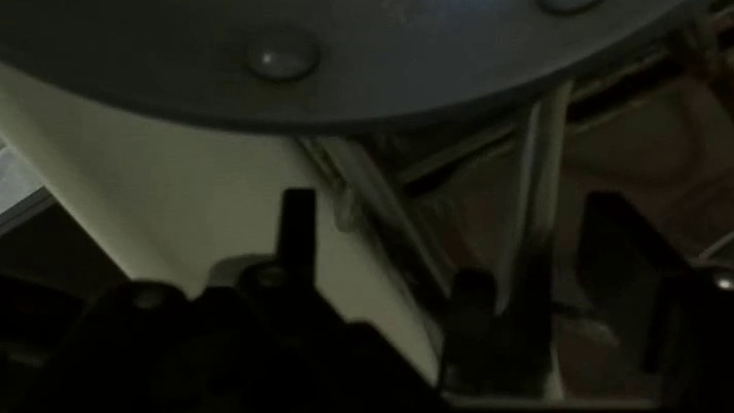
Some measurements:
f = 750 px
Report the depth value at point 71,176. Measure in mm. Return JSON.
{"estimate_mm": 222}

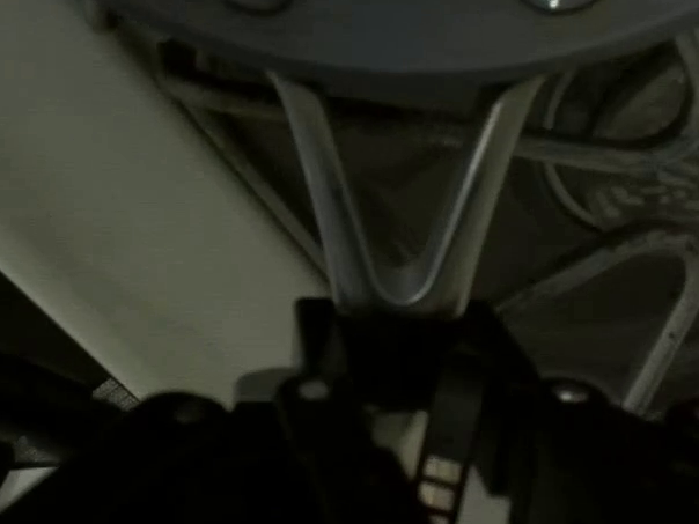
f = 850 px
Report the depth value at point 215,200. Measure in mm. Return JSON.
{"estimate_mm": 246}

